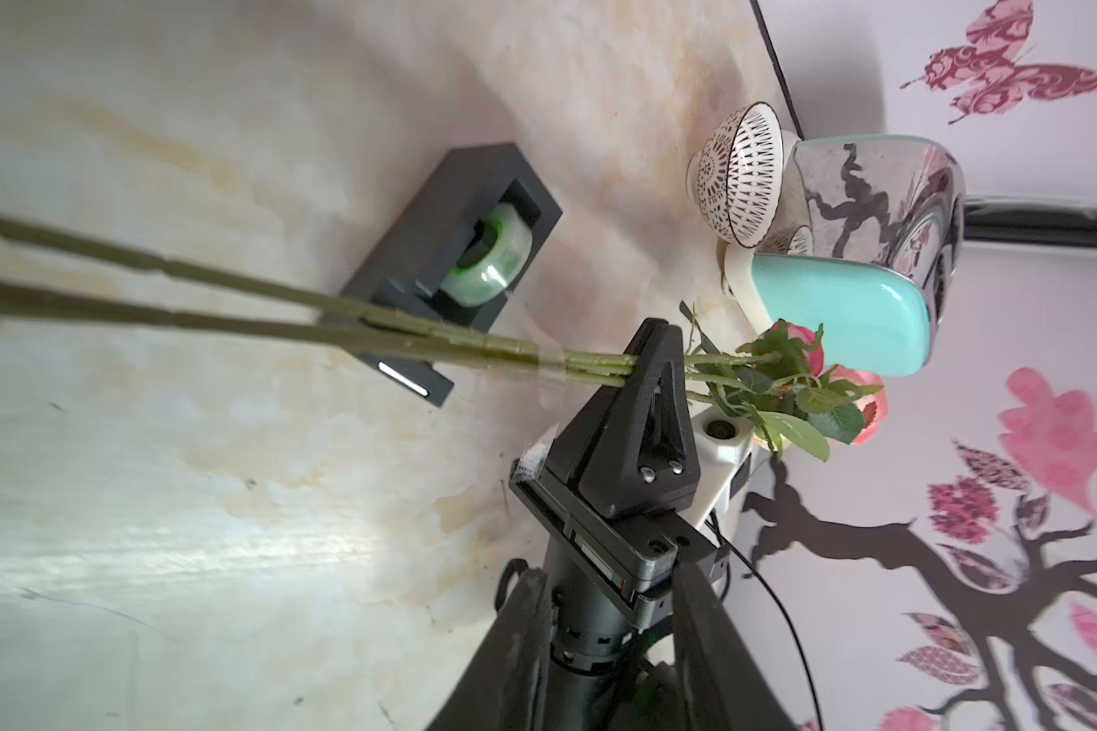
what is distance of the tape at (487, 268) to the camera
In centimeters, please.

19.6 cm.

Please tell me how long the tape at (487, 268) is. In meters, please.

About 0.047 m, I think.

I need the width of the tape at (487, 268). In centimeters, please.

Just about 2.4 cm.

